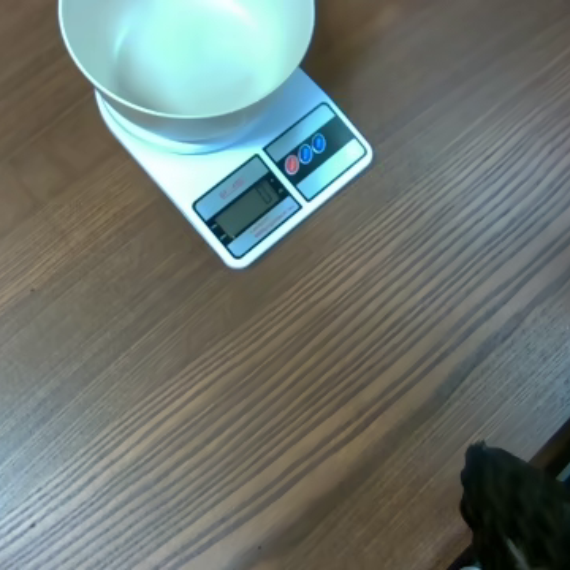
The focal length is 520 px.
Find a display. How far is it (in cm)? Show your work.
Position in the image: (252, 205)
Edges: (222, 229), (273, 187)
Size in pixels = √((273 − 222)² + (229 − 187)²) = 66 px
True size ≈ 5.2 cm
Distance from the camera = focal length × true size ÷ size in pixels = 520 × 5.2 ÷ 66 = 41.0 cm
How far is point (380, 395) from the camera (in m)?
0.39
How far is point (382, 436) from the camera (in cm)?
38.3
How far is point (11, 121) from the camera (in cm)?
42.0
